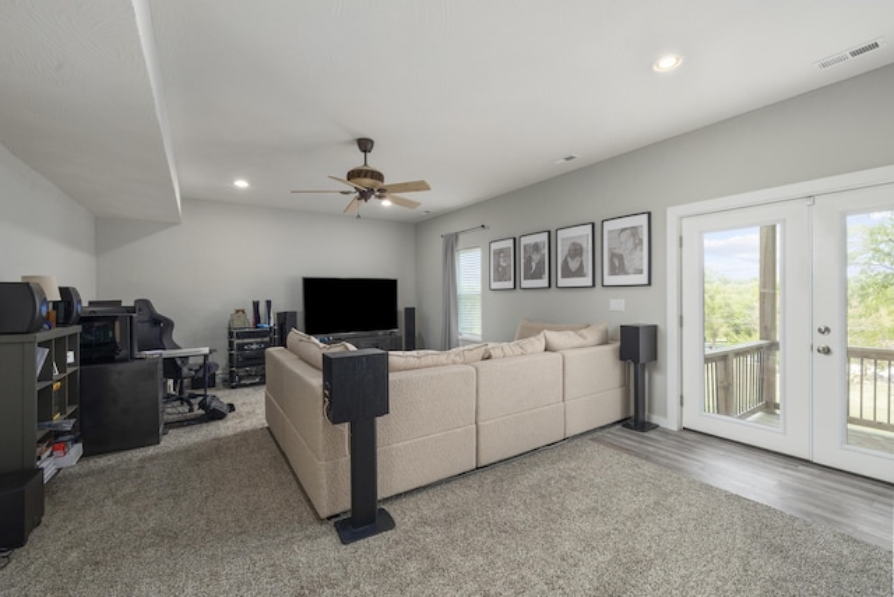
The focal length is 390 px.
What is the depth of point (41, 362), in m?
2.29
